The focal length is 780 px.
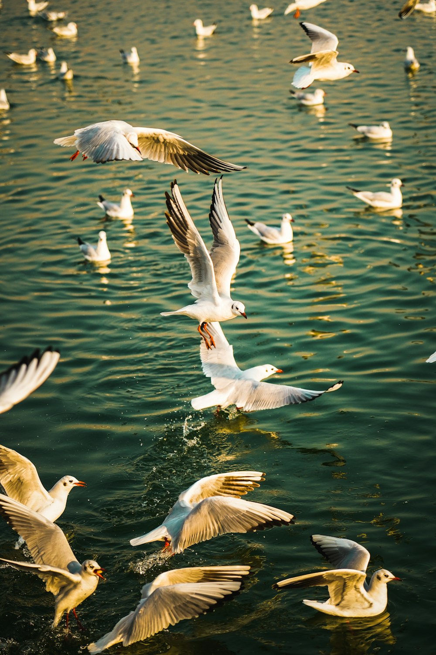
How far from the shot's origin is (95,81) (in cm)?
2620

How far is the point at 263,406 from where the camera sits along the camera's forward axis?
8.70 metres

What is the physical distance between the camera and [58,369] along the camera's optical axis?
10492mm

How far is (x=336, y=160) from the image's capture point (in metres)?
18.1

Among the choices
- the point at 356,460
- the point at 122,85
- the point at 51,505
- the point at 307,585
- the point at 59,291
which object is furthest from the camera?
the point at 122,85

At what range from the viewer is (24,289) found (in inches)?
498

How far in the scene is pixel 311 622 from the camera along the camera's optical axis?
20.7 ft

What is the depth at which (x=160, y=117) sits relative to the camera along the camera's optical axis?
21.3 metres

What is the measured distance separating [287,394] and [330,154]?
11.2 meters

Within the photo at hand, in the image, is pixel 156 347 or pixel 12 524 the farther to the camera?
pixel 156 347

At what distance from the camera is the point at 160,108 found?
22.2 m

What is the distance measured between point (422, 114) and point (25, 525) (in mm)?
17653

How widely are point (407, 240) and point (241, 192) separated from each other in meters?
4.43

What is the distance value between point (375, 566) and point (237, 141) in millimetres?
14368

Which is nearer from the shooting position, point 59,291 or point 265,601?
point 265,601

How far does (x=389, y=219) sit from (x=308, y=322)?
14.7 ft

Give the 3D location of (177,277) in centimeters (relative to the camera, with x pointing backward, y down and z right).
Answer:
(-1290, -82, -68)

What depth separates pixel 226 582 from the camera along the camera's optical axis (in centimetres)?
555

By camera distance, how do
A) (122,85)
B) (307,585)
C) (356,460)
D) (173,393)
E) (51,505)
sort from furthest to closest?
1. (122,85)
2. (173,393)
3. (356,460)
4. (51,505)
5. (307,585)

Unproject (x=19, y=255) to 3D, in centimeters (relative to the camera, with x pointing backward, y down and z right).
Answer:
(-1403, -129, -358)

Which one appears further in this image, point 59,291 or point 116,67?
point 116,67

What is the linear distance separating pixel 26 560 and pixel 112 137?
13.7ft

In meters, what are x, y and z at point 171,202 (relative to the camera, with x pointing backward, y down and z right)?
(-7.80, -1.25, -0.47)
